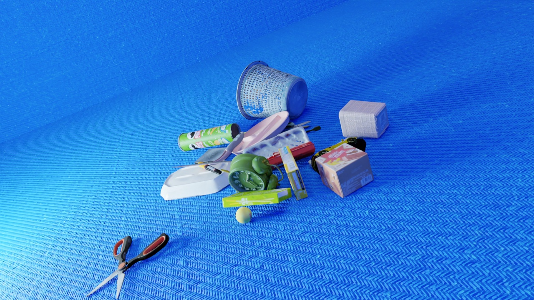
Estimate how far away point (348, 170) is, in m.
0.888
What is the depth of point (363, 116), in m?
1.062
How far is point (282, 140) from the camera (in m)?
1.058
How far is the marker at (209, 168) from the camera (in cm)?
116.9
